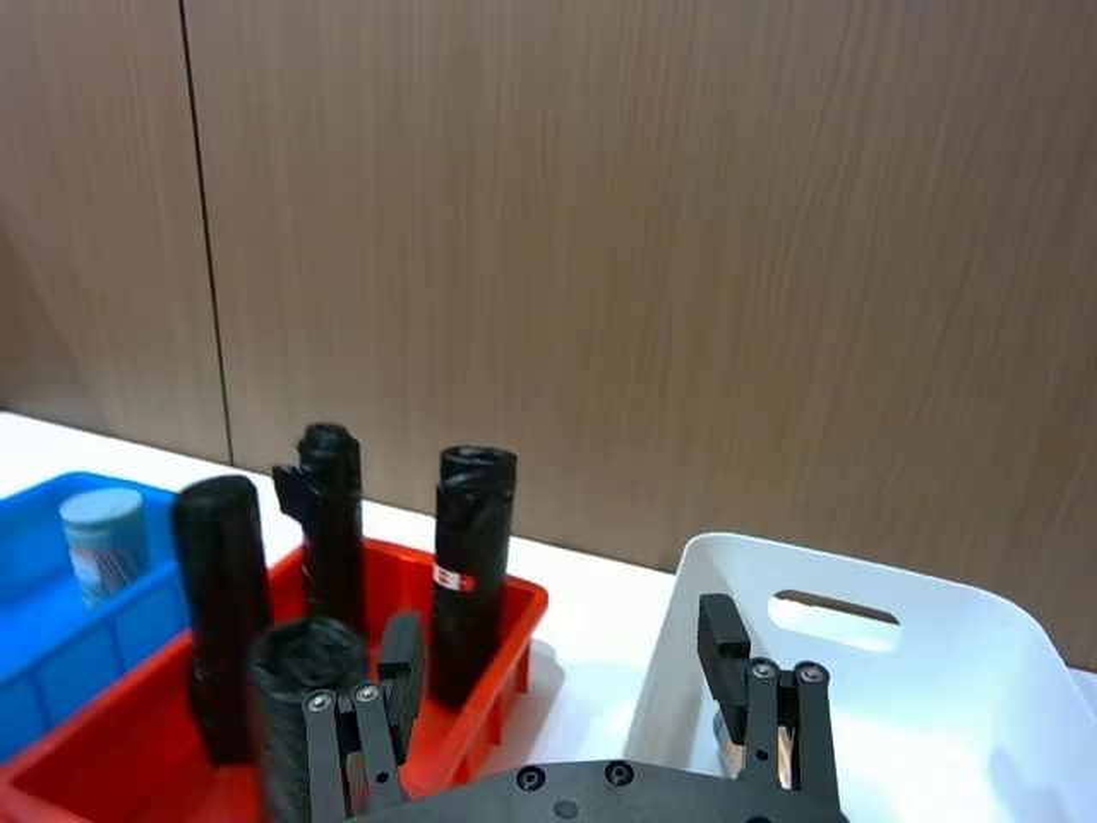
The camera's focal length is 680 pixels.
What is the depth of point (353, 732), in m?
0.135
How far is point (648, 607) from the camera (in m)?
0.547
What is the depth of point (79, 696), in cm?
38.0
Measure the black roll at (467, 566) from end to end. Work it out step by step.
Physical span ≈ 16.3 cm
Edge pixels: (453, 705), (480, 448)
Span in the image = √((480 − 453)² + (705 − 448)²) = 258 px
